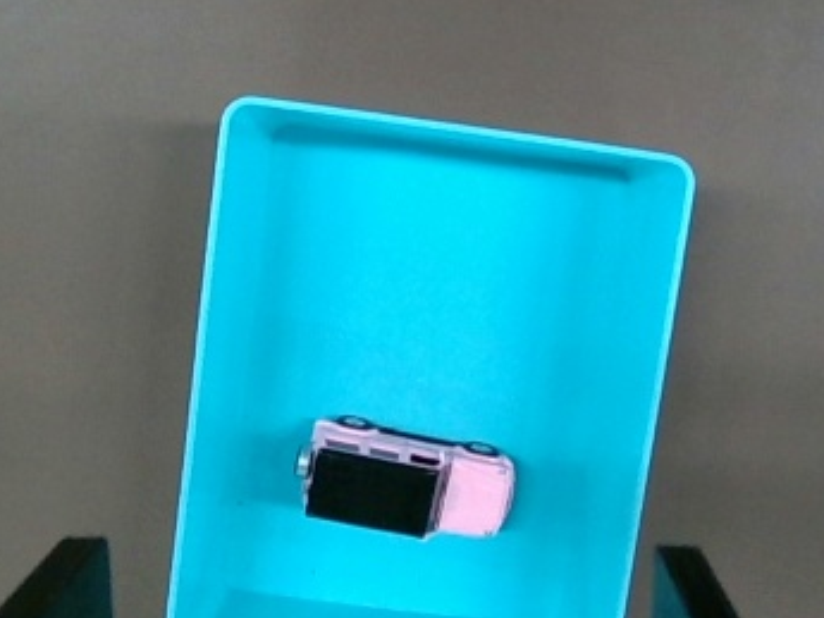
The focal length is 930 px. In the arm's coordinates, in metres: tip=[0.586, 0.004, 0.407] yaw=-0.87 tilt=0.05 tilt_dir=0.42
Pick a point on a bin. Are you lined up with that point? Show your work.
Bin: pixel (445, 282)
Spot straight below the gripper: (417, 282)
Offset right in the image ~ 0.016 m
Offset up in the image ~ -0.001 m
Image right, in the arm's axes = (cos(yaw), sin(yaw)) = (cos(-0.87), sin(-0.87)) = (0.645, -0.764)
Image up, in the arm's axes = (-sin(yaw), cos(yaw)) = (0.764, 0.645)
Move = offset right * image right + offset up * image up = 0.016 * (0.645, -0.764) + (-0.001) * (0.764, 0.645) = (0.010, -0.013) m
New position = tip + move = (0.586, 0.004) + (0.010, -0.013) = (0.596, -0.009) m
Length of the move = sqrt(0.010**2 + (-0.013)**2) = 0.016 m
Lined up (within 0.02 m)? 0.016 < 0.02, so yes
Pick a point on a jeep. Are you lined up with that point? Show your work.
Jeep: pixel (409, 487)
Spot straight below the gripper: (417, 282)
Offset right in the image ~ -0.006 m
Offset up in the image ~ -0.113 m
Image right, in the arm's axes = (cos(yaw), sin(yaw)) = (cos(-0.87), sin(-0.87)) = (0.645, -0.764)
Image up, in the arm's axes = (-sin(yaw), cos(yaw)) = (0.764, 0.645)
Move = offset right * image right + offset up * image up = -0.006 * (0.645, -0.764) + (-0.113) * (0.764, 0.645) = (-0.090, -0.068) m
New position = tip + move = (0.586, 0.004) + (-0.090, -0.068) = (0.496, -0.064) m
Length of the move = sqrt((-0.090)**2 + (-0.068)**2) = 0.113 m
Lined up (within 0.02 m)? 0.113 >= 0.02, so no
